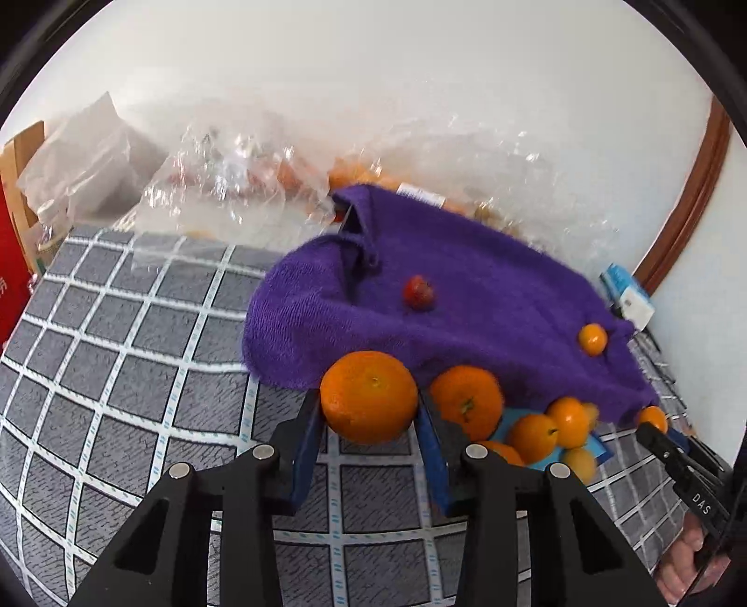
> Distance, the red fruit near (x=419, y=296) to the orange near (x=369, y=392)? Give it in millimeters. No need to be exact.
110 millimetres.
> What is the depth value of the red fruit near (x=419, y=296)? Give it in millimeters. No need to be exact.
198 millimetres.
> I'm curious how wide the red fruit near (x=419, y=296) is. Give it in millimeters. No need to be exact.
25 millimetres.
> is the orange near (x=369, y=392) thinner than 80 millimetres across
Yes.
> For the orange near (x=369, y=392) and the purple towel near (x=509, y=313), which is farther from the camera?
The purple towel.
